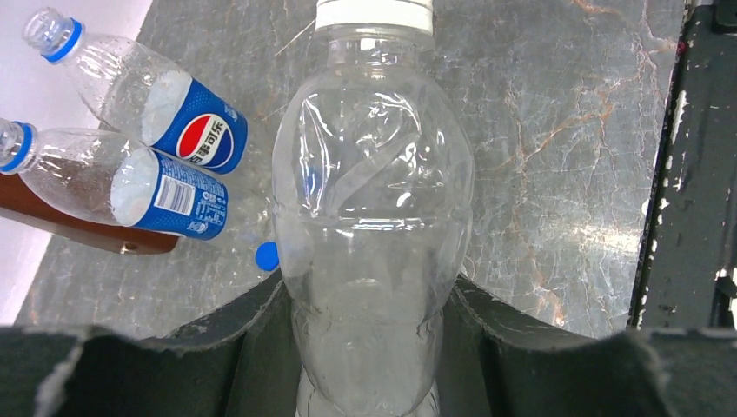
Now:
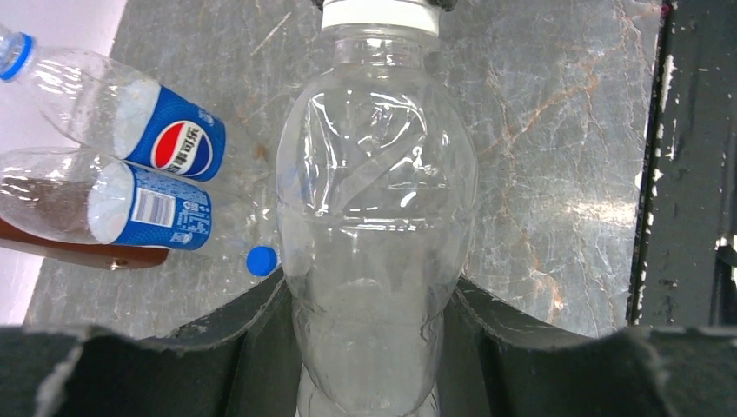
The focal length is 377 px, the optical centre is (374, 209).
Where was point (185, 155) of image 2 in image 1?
[208, 147]
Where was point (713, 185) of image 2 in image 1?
[717, 218]
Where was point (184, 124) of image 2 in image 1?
[210, 117]
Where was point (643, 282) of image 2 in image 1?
[643, 306]
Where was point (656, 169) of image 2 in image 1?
[663, 198]
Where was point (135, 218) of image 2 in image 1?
[157, 204]
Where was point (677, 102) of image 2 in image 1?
[687, 135]
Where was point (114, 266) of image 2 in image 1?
[123, 249]
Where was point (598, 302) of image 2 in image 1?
[598, 322]
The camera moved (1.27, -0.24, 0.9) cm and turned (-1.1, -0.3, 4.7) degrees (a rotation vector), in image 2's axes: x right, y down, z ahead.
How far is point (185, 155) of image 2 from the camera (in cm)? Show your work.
Same point in image 1: (208, 147)
Lens distortion: small
Corrected for the turn = (208, 147) rotated by (1.1, 0.3, -4.7) degrees = (205, 153)
Parallax in x = 205 - 185 = 20 px
Pixels from centre = 205 - 374 = -169 px
Depth = (focal length × move right - pixels from centre × move ahead) / parallax = (377 × 1.27 - (-169) × 0.9) / 20 = (478.79 - (-152.1)) / 20 = 630.89 / 20 = 31.5 cm
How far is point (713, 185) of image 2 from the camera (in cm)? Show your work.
Same point in image 1: (717, 218)
Lens distortion: small
Corrected for the turn = (717, 218) rotated by (1.1, 0.3, -4.7) degrees = (720, 182)
Parallax in x = 720 - 713 = 7 px, too small to triangulate
Estimated depth ≈ 25.7 cm
